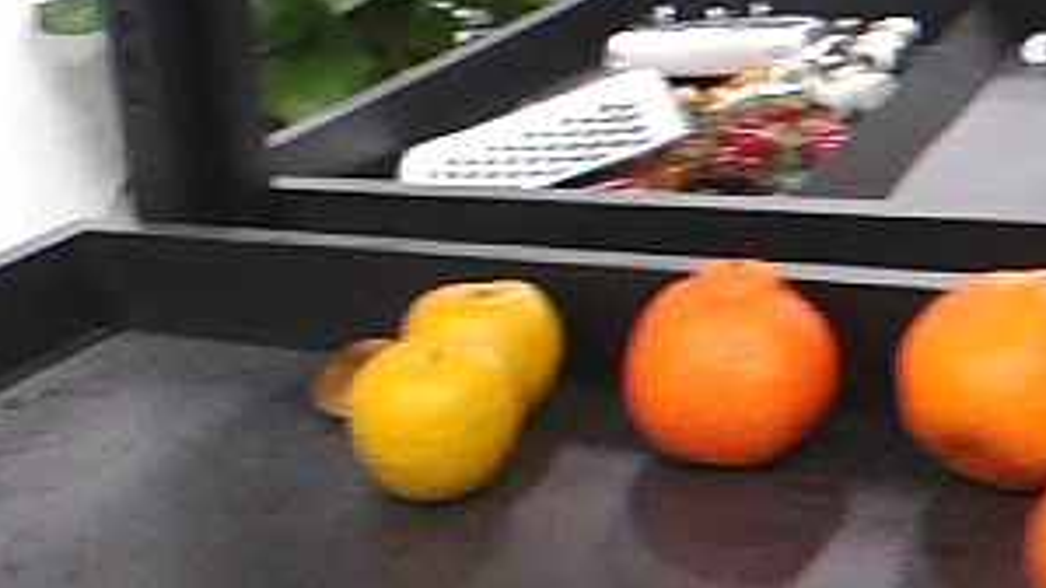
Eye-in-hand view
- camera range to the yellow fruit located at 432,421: 817 millimeters
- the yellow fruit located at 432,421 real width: 84 millimeters
